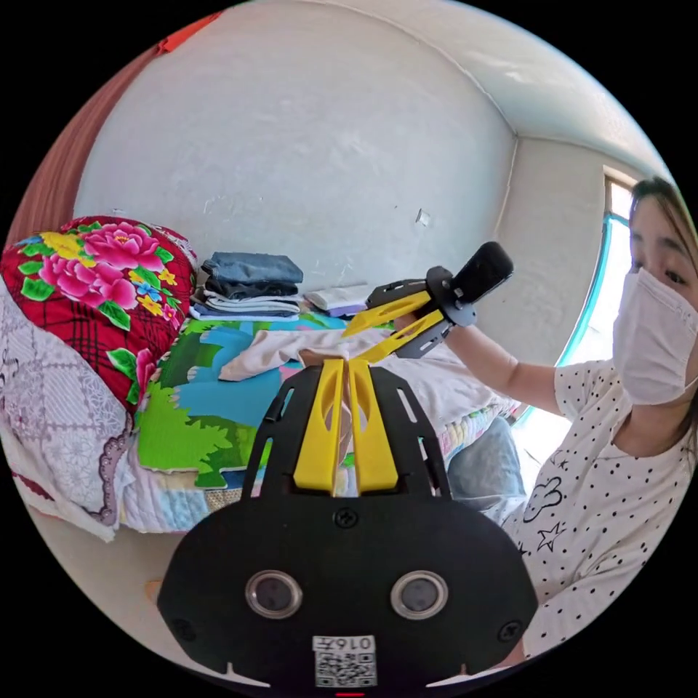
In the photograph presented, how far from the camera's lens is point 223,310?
736mm

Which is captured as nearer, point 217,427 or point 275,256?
point 217,427

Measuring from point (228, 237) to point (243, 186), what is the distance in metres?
0.317

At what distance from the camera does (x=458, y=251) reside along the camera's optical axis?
180.4cm

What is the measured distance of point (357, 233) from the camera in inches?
51.31

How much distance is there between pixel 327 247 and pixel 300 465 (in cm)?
144.2

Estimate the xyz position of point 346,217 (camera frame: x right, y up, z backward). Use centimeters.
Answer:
(-3.7, 93.5, -120.7)

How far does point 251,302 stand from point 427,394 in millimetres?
765

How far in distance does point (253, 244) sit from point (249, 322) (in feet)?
1.992

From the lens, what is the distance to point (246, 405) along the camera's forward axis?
1.398 ft

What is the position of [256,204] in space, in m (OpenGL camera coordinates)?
(-0.557, 0.877, -0.929)

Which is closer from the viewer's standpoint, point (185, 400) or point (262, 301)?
point (185, 400)

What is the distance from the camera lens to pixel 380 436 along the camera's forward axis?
0.075m

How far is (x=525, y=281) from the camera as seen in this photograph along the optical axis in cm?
170.5

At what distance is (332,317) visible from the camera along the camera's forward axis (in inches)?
44.25

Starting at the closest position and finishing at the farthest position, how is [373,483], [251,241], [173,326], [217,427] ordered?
1. [373,483]
2. [217,427]
3. [173,326]
4. [251,241]

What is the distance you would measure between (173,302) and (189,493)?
1.965 ft

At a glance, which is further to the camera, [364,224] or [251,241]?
[364,224]

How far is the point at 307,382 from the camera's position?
0.100 m

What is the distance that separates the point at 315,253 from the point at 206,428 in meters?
1.248

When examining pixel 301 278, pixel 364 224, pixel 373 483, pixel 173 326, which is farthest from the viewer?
pixel 364 224

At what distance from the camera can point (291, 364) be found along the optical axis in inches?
24.47

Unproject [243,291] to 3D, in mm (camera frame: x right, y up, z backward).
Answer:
(-420, 246, -713)
